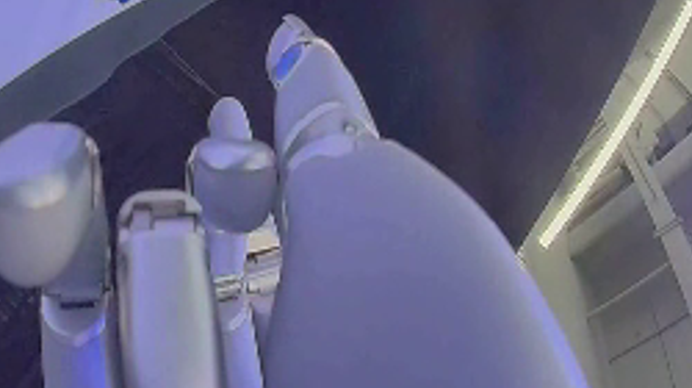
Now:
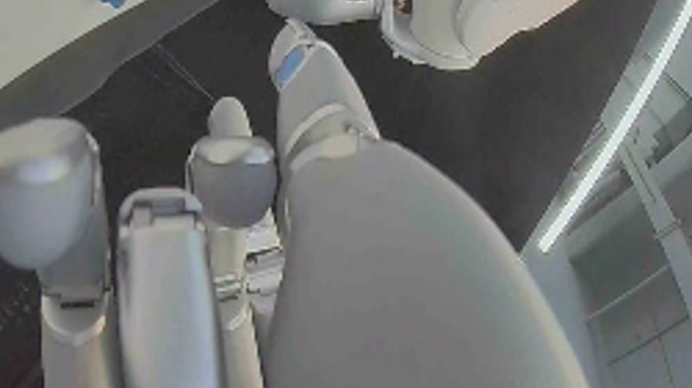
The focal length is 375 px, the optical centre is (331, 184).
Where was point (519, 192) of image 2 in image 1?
[519, 188]
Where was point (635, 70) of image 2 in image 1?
[636, 68]
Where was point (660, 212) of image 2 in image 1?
[660, 208]
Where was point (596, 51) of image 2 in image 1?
[596, 47]
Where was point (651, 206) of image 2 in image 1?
[652, 202]
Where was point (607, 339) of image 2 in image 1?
[607, 336]
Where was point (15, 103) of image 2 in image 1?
[25, 95]
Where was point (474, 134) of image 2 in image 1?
[474, 129]
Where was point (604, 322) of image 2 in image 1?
[605, 319]
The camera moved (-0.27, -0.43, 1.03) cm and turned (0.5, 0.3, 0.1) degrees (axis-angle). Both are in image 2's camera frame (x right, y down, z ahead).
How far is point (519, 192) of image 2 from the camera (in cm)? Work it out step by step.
Match in image 1: (519, 188)
Lens distortion: too large to triangulate
Depth ≈ 121.6 cm
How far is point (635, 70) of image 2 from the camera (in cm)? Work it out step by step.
Match in image 1: (636, 68)
Lens distortion: too large to triangulate
Depth ≈ 256.0 cm
